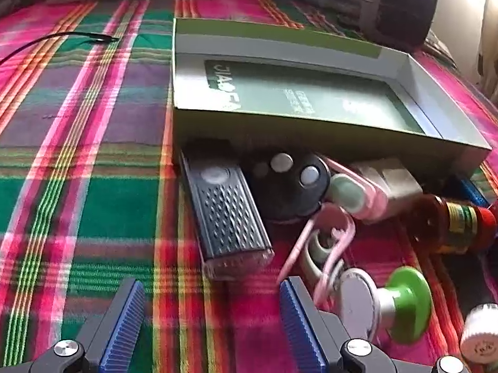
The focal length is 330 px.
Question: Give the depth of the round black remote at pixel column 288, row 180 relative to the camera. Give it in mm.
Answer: 150 mm, roughly.

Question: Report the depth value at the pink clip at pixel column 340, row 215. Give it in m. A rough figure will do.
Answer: 0.14 m or so.

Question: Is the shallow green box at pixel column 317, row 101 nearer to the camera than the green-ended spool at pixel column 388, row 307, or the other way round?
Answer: The green-ended spool is closer to the camera.

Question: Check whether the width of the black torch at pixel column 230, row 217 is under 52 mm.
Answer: Yes.

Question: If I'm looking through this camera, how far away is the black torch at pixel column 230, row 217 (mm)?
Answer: Roughly 128 mm from the viewpoint.

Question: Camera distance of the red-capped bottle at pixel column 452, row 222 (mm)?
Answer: It's roughly 133 mm from the lens.

